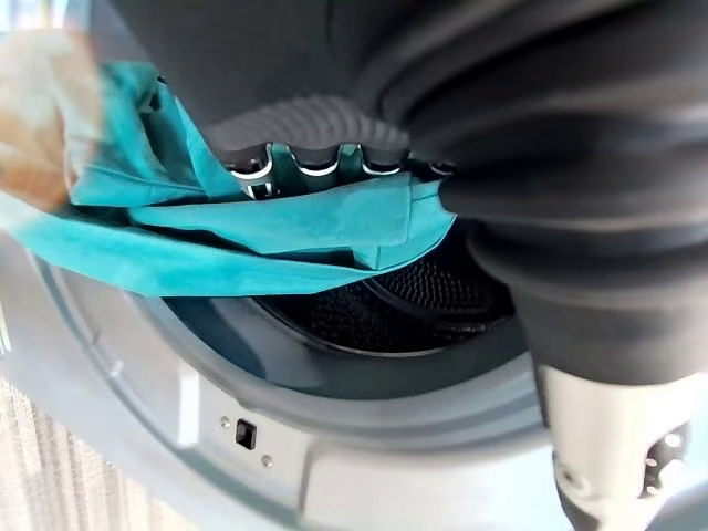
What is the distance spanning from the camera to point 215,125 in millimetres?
84

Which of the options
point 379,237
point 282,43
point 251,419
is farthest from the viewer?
point 251,419

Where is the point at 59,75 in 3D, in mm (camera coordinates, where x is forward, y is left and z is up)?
(147, 130, 90)

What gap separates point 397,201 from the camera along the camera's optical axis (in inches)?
4.79

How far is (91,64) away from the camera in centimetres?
14.5

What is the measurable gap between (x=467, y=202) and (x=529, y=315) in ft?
0.08

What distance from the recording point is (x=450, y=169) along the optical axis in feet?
0.37

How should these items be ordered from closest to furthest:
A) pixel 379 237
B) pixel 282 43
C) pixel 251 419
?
pixel 282 43 < pixel 379 237 < pixel 251 419

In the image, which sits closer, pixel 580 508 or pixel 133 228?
pixel 580 508

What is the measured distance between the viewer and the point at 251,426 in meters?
0.18

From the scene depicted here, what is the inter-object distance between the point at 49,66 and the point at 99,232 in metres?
0.07

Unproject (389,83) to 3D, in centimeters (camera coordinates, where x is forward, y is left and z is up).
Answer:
(6.6, -0.5, 3.8)

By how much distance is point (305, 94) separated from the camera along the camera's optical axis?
2.90 inches

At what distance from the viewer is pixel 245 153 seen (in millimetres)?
103

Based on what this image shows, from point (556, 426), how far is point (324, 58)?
0.303 ft

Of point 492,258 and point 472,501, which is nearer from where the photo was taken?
point 492,258

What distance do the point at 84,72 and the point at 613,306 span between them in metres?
0.20

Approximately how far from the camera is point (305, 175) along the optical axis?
0.12 metres

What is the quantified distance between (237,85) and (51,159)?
0.14 meters

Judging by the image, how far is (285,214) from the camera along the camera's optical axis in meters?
0.13

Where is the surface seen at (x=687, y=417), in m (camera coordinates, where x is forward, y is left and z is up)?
(0.067, -0.064, -0.026)

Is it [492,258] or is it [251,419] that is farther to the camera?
[251,419]

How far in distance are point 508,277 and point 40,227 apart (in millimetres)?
190
